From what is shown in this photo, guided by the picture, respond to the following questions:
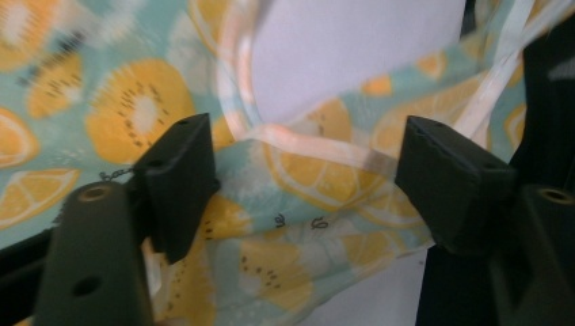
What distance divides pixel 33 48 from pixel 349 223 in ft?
0.485

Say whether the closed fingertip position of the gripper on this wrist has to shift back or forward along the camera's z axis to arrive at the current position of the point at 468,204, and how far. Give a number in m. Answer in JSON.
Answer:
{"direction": "back", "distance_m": 0.039}

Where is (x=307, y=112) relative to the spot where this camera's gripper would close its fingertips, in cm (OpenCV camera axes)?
(0.3, -1.7, 1.6)

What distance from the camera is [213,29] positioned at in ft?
0.420

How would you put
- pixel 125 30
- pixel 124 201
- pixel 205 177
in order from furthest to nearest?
1. pixel 125 30
2. pixel 205 177
3. pixel 124 201

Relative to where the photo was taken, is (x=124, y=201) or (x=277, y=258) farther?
(x=277, y=258)

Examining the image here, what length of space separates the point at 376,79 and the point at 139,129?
9.7 cm

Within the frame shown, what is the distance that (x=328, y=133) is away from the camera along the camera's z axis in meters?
0.105

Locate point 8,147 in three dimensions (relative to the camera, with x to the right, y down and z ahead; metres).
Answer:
(-0.106, -0.006, 0.112)

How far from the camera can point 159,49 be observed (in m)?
0.125

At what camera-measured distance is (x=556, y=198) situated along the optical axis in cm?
6.6

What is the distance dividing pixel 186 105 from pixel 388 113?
0.079 meters

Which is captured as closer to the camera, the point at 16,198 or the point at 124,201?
the point at 124,201

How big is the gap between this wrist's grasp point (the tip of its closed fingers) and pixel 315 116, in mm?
14

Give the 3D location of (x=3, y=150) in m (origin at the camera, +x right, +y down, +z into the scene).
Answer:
(-0.108, -0.005, 0.111)

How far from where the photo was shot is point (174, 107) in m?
0.116

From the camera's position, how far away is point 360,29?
138 mm

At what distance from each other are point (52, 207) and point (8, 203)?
0.58 inches

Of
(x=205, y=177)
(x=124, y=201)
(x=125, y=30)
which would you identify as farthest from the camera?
(x=125, y=30)

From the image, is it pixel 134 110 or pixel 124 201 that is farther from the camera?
pixel 134 110

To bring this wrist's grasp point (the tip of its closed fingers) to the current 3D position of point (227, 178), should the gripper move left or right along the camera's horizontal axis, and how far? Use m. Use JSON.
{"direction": "left", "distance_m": 0.024}

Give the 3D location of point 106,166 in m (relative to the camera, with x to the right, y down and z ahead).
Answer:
(-0.065, 0.001, 0.105)

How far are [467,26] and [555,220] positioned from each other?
0.117 meters

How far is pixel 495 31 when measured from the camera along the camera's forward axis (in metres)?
0.126

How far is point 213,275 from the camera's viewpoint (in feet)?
0.306

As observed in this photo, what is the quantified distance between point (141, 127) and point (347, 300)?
103 millimetres

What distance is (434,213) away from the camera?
8.1 centimetres
